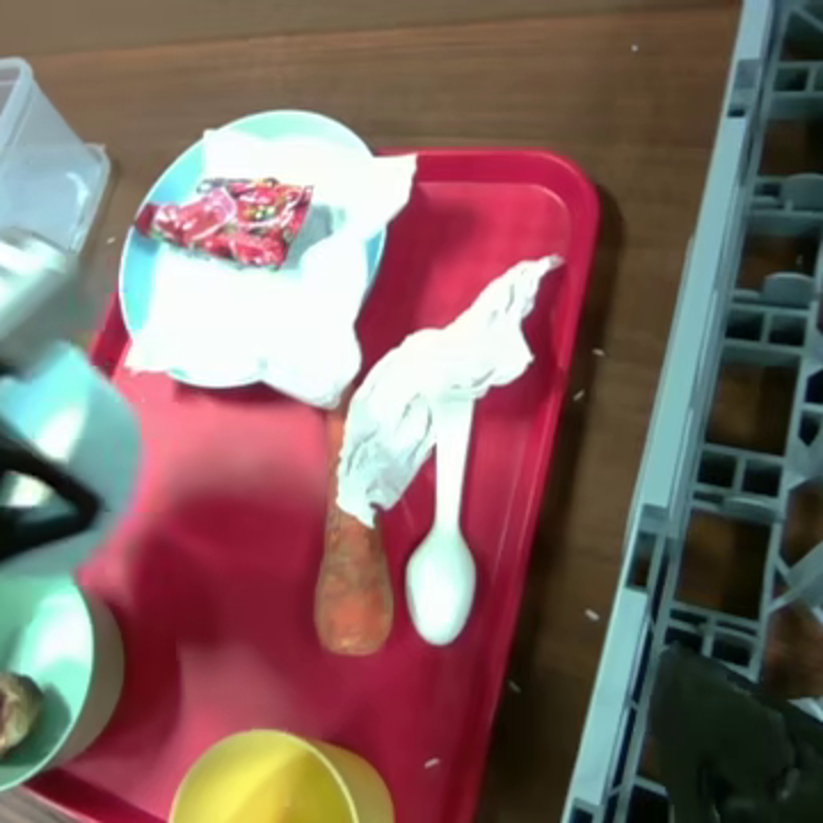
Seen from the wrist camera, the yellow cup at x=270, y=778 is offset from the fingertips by twenty millimetres to the left.
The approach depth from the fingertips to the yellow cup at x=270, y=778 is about one hundred forty-three millimetres.
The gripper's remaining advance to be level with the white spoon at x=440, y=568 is two hundred twenty millimetres.
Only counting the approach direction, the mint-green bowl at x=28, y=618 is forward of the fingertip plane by two hundred seventy-one millimetres.
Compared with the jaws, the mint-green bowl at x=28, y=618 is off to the left.
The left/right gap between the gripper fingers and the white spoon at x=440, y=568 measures fifty-seven millimetres to the right.
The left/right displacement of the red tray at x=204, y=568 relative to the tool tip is sixty-four millimetres to the left.
